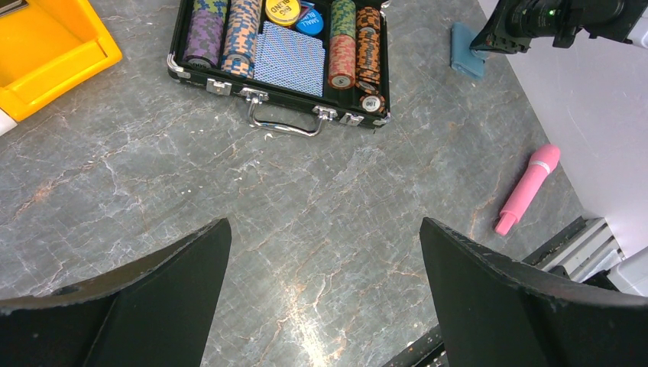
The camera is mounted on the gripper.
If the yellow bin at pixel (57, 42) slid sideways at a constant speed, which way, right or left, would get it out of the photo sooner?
Left
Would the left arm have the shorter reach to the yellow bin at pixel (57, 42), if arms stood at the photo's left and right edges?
Yes
